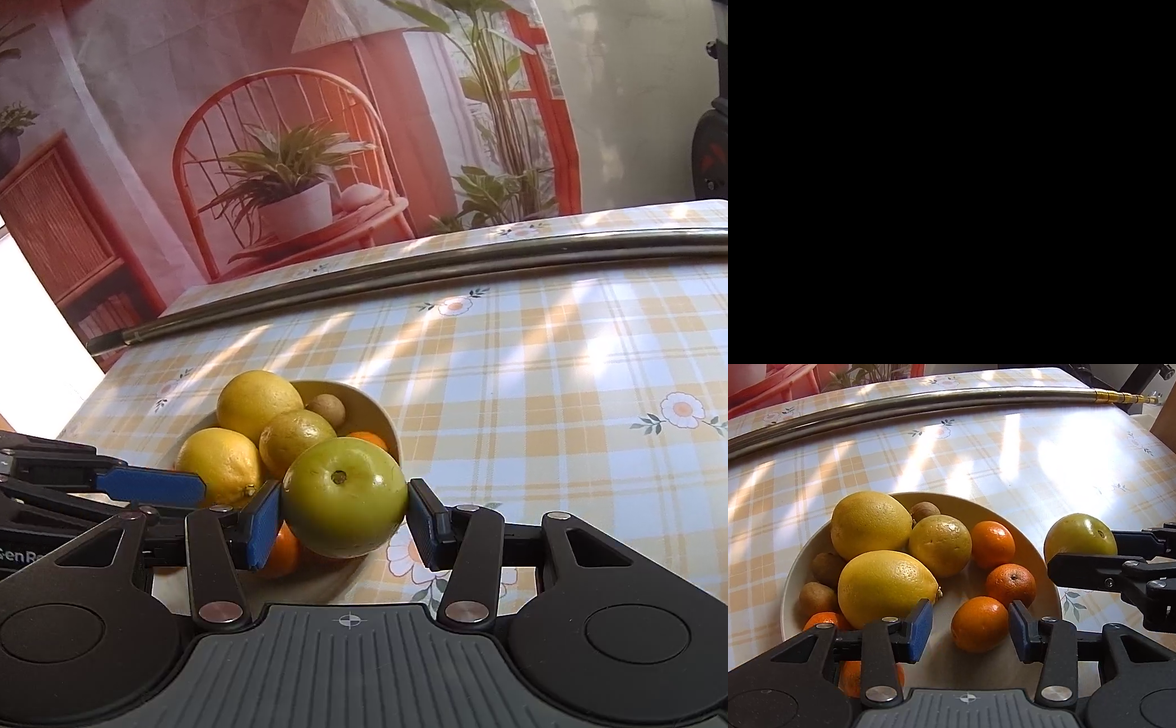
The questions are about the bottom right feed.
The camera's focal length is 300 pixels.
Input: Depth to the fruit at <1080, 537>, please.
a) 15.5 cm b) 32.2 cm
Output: a
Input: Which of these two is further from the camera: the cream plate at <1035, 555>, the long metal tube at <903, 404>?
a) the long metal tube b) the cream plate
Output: a
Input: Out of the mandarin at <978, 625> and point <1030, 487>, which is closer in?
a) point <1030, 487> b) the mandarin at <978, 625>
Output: b
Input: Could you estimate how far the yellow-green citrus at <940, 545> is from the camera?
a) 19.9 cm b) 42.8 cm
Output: a
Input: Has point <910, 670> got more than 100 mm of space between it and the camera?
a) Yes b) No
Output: a
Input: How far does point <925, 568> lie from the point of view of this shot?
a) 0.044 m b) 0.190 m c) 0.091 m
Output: b
